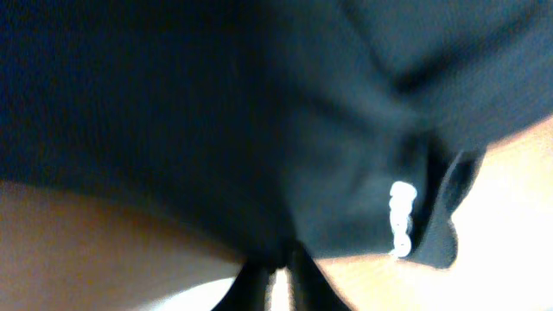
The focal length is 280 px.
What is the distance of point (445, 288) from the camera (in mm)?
168

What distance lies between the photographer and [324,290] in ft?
0.198

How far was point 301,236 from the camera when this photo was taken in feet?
0.418

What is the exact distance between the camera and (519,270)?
204 mm

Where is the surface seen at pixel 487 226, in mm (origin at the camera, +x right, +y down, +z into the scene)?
(130, 44, 172)

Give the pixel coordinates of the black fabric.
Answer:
(216,112)

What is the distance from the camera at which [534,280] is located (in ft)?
0.721

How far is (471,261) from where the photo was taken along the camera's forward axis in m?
0.174

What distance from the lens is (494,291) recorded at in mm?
194

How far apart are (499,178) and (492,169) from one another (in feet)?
0.034

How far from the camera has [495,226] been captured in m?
0.176

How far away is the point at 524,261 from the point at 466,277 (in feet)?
0.226

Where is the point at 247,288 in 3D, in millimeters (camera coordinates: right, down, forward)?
(-7, 29, 62)
